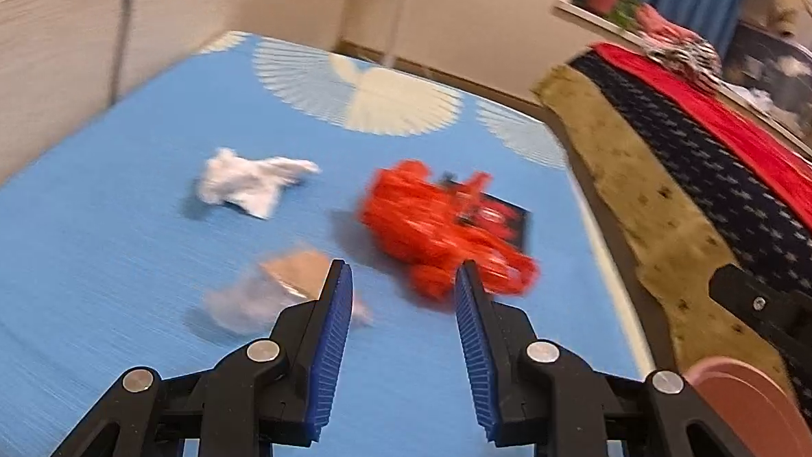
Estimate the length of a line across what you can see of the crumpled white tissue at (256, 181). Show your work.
Physical size ≈ 4.0 cm
Opposite edges: (252, 216), (260, 159)
Apparent size = sqrt((260 - 252)^2 + (216 - 159)^2) = 58 px
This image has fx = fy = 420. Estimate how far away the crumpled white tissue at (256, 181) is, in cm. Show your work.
Depth = focal length * physical size / apparent size = 420 * 4.0 / 58 = 29.0 cm
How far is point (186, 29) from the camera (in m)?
0.43
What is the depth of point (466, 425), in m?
0.19
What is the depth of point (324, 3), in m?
1.12
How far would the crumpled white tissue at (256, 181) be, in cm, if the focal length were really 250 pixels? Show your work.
Depth = focal length * physical size / apparent size = 250 * 4.0 / 58 = 17.2 cm
